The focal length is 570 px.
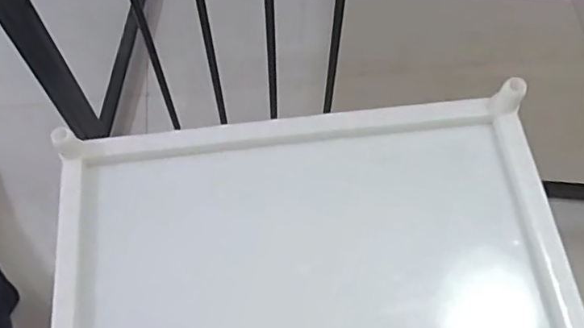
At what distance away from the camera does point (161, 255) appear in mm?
502

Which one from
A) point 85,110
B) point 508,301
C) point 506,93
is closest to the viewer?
point 508,301

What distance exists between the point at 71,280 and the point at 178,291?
93 mm

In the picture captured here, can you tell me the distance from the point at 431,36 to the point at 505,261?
1.650ft

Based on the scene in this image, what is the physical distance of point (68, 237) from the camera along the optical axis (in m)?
0.493

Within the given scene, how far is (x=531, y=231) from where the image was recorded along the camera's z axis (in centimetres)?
51.1

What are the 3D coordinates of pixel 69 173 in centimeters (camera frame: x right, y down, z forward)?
(-20.9, 1.0, 51.7)

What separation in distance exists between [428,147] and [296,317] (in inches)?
8.10

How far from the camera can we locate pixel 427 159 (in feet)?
1.811

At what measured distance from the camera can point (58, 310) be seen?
463mm

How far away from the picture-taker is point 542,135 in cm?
95.6

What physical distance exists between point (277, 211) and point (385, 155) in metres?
0.118

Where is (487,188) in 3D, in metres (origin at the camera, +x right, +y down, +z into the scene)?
(0.180, 0.024, 0.537)

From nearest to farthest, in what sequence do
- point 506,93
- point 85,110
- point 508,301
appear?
point 508,301 < point 506,93 < point 85,110

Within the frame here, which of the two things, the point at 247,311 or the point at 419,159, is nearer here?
the point at 247,311

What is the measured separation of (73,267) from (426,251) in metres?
0.317

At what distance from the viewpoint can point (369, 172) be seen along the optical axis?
0.546 meters

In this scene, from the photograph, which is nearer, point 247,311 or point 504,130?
point 247,311

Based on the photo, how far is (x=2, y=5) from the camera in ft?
1.943

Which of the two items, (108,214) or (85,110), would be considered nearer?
(108,214)

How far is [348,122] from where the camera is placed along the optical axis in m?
0.559

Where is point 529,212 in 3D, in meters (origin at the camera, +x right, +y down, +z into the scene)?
(0.210, 0.045, 0.518)

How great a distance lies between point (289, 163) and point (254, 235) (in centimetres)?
7.8
